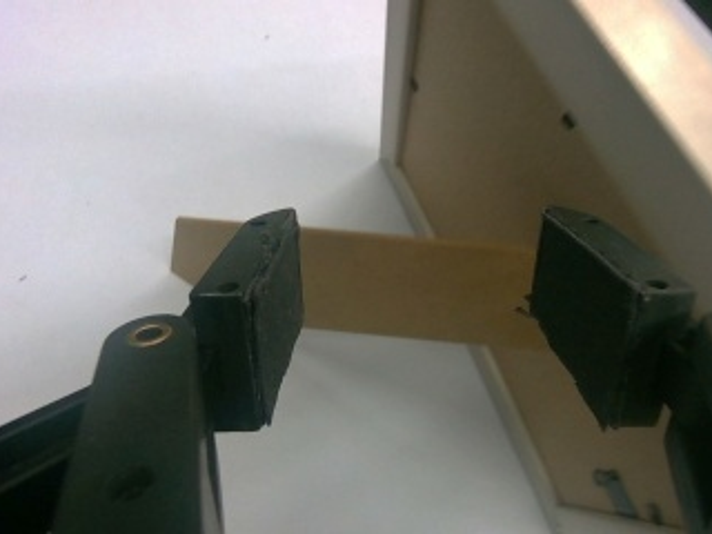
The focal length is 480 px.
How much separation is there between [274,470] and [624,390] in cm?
17.7

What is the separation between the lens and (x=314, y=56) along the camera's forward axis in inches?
13.86

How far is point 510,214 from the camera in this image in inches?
7.19

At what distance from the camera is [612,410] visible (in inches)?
3.18

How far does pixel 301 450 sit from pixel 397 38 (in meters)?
0.197

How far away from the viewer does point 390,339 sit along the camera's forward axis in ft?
0.869

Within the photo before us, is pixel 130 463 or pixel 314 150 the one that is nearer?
pixel 130 463

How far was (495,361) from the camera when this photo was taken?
0.257 metres

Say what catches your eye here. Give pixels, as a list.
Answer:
- tan strut [406,285]

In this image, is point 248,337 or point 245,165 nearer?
point 248,337

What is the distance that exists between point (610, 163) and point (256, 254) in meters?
0.080

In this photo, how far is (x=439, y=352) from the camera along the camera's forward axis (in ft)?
0.883

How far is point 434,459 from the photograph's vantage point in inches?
9.48

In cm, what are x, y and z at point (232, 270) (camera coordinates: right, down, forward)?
(-2.1, 0.1, 8.4)

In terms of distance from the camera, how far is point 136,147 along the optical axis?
0.909 ft

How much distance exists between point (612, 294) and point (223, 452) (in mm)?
188

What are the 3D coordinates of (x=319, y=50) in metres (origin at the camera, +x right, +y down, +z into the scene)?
(-0.026, -0.159, 0.356)

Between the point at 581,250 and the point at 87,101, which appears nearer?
the point at 581,250
